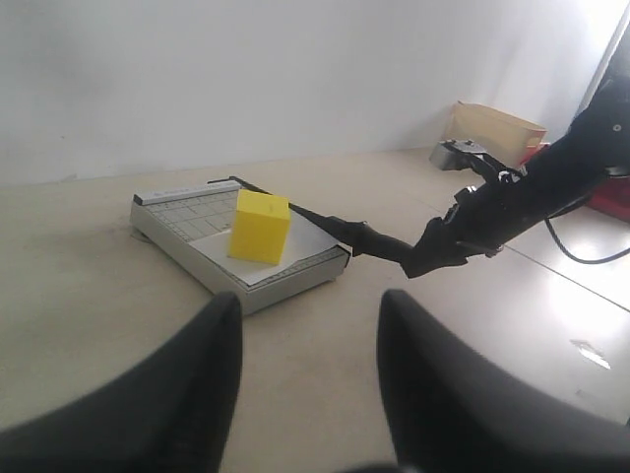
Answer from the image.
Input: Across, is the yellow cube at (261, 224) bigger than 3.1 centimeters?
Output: yes
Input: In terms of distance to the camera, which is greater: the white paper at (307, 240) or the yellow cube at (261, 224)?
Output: Looks like the white paper.
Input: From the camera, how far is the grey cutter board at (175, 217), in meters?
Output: 0.588 meters, roughly.
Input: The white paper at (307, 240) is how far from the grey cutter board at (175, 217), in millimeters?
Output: roughly 169 millimeters
